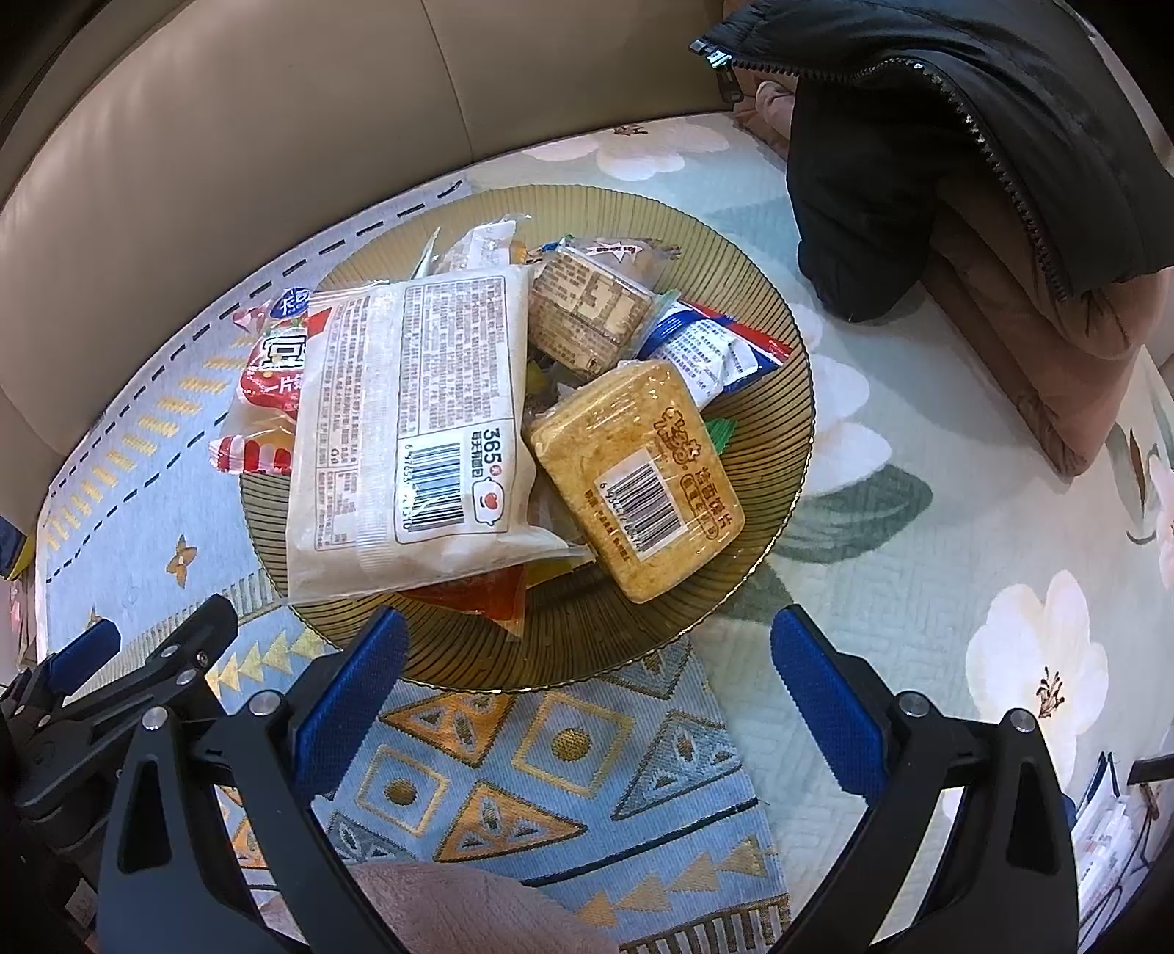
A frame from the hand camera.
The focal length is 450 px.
From the camera, how far is the red-striped bun pack at x=265, y=382? Tell me briefly.
Answer:
Looks like 16.3 centimeters.
The yellow cake pack at x=639, y=478 or the brown-wrapped bar at x=588, y=309, which one's closer? Tell me briefly.
Answer:
Closer: the yellow cake pack
Out of the big white bread bag at x=412, y=434 and the blue-white packet at x=712, y=353, which one is the farther away? Answer in a sentence.
Answer:
The blue-white packet is deeper.
Distance, the red-striped bun pack at x=265, y=382 to the yellow cake pack at x=639, y=478? Tell me briefly.
Answer:
Best guess: 17.0 centimeters.
